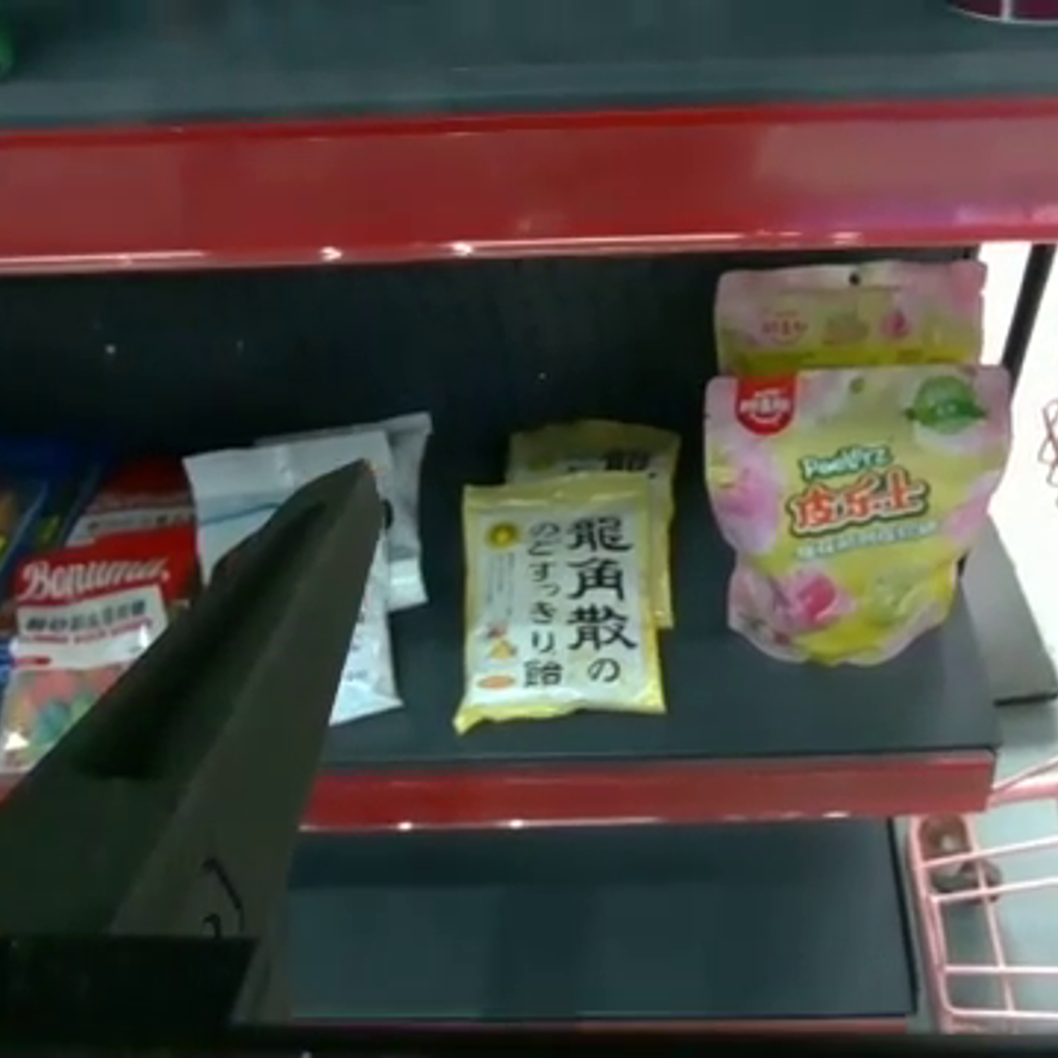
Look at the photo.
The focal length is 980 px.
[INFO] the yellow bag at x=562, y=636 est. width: 0.117 meters
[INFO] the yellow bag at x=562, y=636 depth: 0.624 meters
